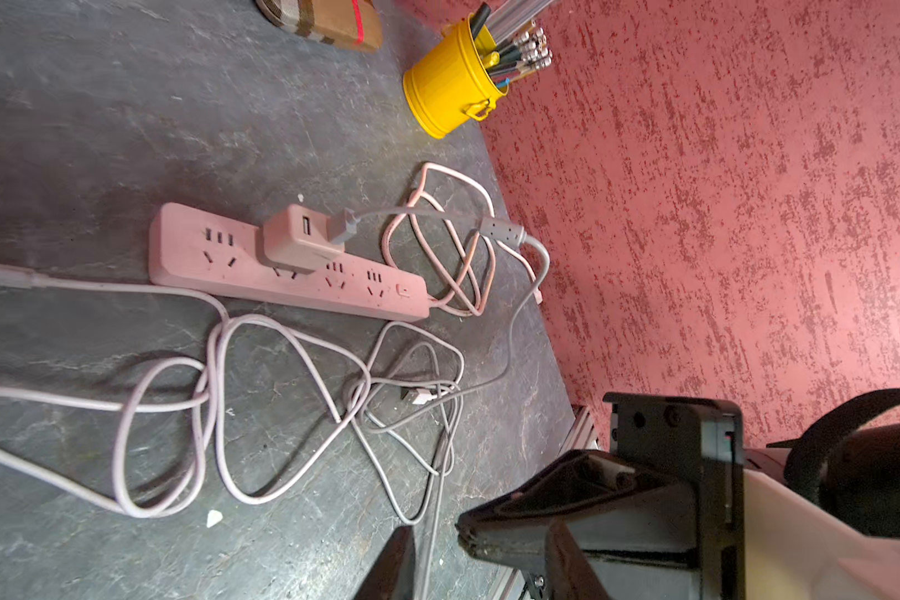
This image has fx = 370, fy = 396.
If the gripper visits the pink power strip and then comes home, is the homeward part of the trip rightward as seen from the wrist camera?
A: yes B: no
=> A
Would an arrow drawn from the gripper pointing toward the white adapter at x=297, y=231 aim to the right or left?
A: left B: right
=> A
Scanning sideways across the image, starting from which edge, left or right, would the pink power strip turn up later?
A: left B: right
=> B
Which side of the white adapter is its far side from the gripper, right or left, as the camera sees it?
A: right B: left
=> B
